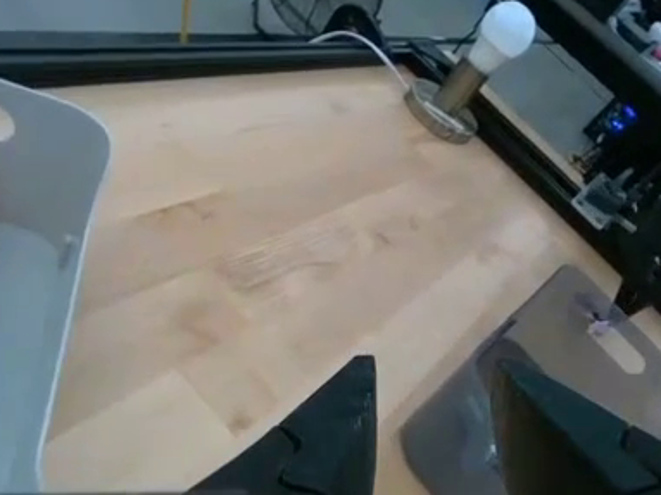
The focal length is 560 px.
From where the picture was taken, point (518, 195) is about 648 mm away.
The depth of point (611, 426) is 70 mm.
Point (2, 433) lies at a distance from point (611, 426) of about 238 mm.
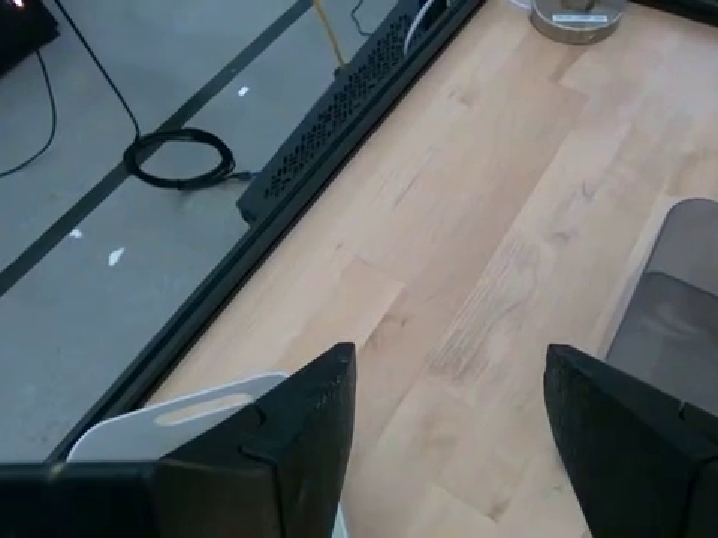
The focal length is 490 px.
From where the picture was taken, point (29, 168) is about 1729 mm away.
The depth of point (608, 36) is 483 mm.
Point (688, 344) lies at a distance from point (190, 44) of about 2061 mm.
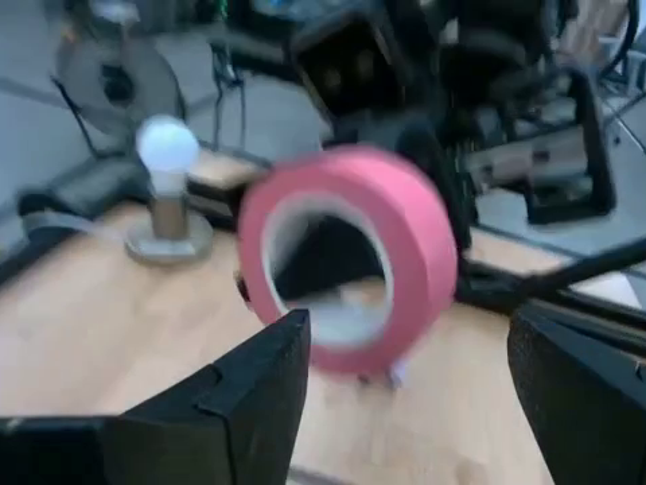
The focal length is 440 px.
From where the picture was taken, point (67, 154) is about 2353 mm away.
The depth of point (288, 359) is 85 mm.
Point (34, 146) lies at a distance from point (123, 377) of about 2452 mm.
